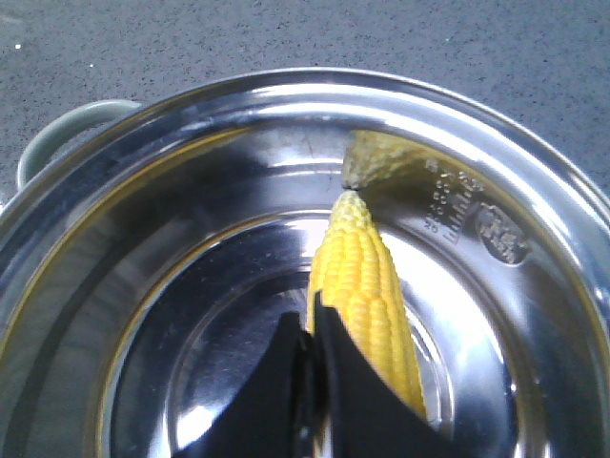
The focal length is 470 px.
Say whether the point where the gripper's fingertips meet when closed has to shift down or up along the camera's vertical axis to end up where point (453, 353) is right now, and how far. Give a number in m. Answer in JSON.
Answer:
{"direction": "down", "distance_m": 0.033}

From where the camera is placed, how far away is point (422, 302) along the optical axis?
235mm

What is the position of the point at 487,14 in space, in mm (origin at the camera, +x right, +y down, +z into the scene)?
(157, -172, 402)

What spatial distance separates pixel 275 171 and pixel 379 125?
54mm

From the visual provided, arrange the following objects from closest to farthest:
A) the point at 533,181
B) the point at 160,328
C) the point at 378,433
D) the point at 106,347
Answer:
the point at 378,433 < the point at 533,181 < the point at 106,347 < the point at 160,328

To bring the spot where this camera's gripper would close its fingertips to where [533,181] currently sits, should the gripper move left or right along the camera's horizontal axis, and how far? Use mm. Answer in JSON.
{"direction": "right", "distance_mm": 77}

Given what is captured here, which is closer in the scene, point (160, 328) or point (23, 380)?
point (23, 380)

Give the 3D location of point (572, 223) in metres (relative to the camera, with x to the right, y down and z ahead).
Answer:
(0.089, 0.002, 0.155)

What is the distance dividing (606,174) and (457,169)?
19.8cm

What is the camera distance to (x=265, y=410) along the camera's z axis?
73mm

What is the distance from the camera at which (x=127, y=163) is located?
7.55 inches

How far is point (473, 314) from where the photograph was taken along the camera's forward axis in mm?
216

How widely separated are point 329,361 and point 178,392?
171mm

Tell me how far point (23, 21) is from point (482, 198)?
1.531 feet

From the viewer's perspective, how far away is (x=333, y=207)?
0.707ft

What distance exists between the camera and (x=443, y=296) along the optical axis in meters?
0.226

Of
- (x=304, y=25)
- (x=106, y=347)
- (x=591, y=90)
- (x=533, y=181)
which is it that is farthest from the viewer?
(x=304, y=25)

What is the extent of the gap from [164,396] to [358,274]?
12.7cm

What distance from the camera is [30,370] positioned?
17.7 centimetres

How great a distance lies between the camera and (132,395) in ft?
0.726

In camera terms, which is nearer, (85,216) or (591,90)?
(85,216)

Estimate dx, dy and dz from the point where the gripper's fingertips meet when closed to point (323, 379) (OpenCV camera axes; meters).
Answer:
(0.001, 0.000, -0.024)

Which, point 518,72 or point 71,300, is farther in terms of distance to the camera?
point 518,72

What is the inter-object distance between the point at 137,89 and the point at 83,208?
0.764ft

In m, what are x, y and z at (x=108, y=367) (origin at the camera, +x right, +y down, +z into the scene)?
(-0.087, 0.067, 0.213)

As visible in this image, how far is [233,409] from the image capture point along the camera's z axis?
74mm

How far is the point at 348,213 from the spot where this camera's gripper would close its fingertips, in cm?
8.7
